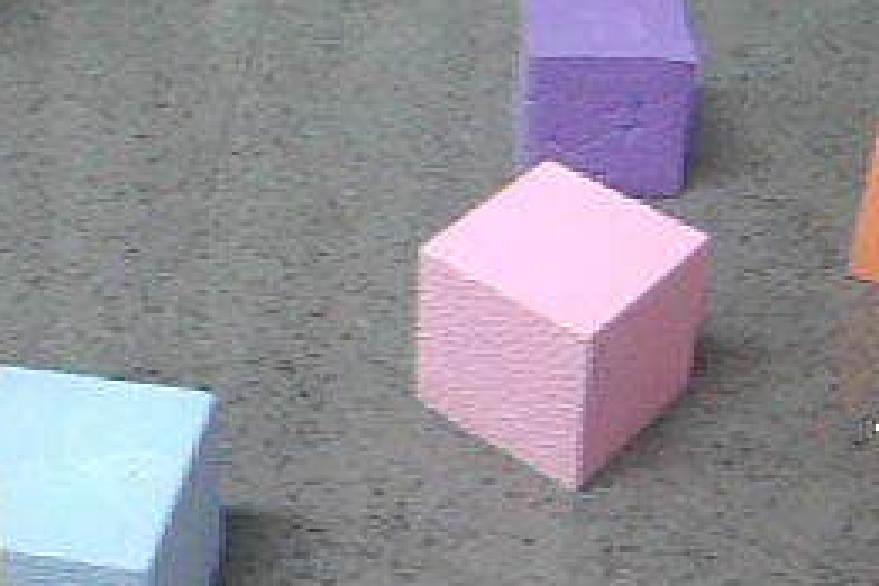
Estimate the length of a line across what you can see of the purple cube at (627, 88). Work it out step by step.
True size ≈ 6.1 cm
Opposite edges: (519, 84), (694, 91)
Apparent size = √((694 − 519)² + (91 − 84)²) = 175 px
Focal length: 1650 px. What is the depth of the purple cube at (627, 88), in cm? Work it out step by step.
Distance from the camera = focal length × true size / apparent size = 1650 × 6.1 / 175 = 57.5 cm
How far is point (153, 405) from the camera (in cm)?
41.9
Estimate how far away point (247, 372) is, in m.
0.518
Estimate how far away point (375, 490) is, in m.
0.477
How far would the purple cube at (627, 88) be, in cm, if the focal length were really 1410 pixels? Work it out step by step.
Distance from the camera = focal length × true size / apparent size = 1410 × 6.1 / 175 = 49.1 cm
